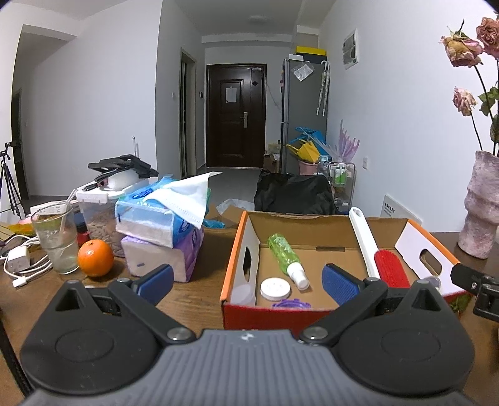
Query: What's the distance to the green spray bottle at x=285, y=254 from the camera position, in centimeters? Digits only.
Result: 34.9
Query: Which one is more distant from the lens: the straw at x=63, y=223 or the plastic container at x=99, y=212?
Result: plastic container
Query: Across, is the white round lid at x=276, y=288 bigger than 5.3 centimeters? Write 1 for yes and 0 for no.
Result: 0
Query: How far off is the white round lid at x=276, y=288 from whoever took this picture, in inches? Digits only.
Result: 11.8
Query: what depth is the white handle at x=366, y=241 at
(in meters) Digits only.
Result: 0.318
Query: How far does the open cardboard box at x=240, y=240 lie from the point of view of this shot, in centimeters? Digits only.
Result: 30.5
